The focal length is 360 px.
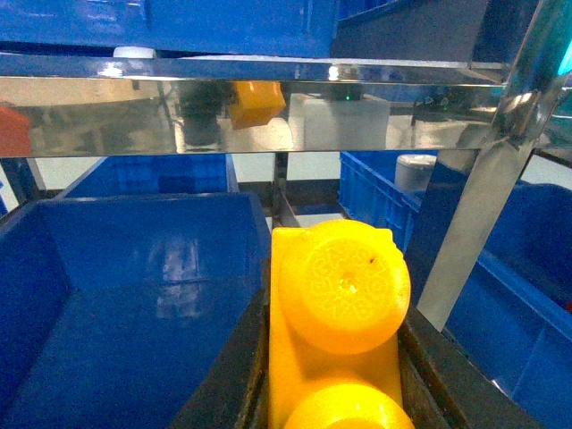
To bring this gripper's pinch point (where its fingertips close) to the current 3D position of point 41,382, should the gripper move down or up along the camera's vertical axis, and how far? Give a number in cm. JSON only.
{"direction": "down", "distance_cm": 19.1}

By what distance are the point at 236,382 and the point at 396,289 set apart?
3.5cm

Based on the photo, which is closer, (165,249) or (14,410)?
(14,410)

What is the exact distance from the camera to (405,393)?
0.251 feet

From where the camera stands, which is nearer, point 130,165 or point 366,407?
point 366,407

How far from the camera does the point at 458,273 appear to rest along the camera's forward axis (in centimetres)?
28.0

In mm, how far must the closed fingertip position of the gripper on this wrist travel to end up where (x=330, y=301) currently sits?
32

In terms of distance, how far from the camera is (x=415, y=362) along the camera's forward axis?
0.071 metres

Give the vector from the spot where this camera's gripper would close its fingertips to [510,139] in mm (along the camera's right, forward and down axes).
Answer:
(120, 113, -72)

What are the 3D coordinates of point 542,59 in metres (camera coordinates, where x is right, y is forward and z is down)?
(0.128, 0.184, -0.084)

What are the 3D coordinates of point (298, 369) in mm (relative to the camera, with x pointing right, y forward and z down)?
(1, 73, 30)

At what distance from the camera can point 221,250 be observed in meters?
0.653

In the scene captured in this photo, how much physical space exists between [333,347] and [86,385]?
530 millimetres

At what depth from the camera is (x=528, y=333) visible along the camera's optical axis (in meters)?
0.426

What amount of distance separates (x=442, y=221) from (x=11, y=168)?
1049 millimetres

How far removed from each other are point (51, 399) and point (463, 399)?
0.557 metres

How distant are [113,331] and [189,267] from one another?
160 mm

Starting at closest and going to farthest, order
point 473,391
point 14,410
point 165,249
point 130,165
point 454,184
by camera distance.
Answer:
point 473,391
point 454,184
point 14,410
point 165,249
point 130,165

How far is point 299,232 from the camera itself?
8.1cm

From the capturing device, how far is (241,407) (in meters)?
0.062

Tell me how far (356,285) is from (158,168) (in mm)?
1037

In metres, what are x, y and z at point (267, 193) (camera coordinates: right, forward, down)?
(-0.080, 1.093, -0.088)

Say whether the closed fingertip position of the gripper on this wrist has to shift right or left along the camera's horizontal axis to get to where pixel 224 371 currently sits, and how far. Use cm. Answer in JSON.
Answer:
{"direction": "left", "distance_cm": 2.2}

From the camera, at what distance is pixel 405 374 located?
76 millimetres

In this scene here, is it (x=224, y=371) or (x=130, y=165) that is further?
(x=130, y=165)

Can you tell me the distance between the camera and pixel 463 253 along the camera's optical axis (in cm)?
26.7

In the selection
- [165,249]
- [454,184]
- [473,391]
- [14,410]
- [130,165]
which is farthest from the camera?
[130,165]
